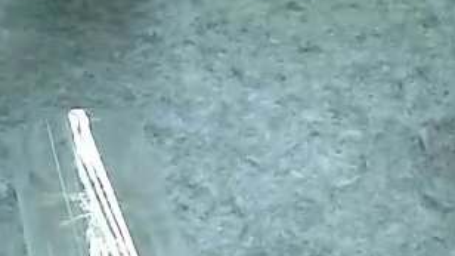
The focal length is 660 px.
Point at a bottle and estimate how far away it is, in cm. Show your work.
Location: (90, 240)
Endpoints: (28, 253), (173, 221)
Size in pixels = sqrt((173 - 28)^2 + (253 - 221)^2) = 148 px
Actual size ≈ 4.6 cm
Distance from the camera = focal length * actual size / size in pixels = 660 * 4.6 / 148 = 20.5 cm
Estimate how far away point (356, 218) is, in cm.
22.3
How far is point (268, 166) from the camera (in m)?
0.236
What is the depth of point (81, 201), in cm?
22.3
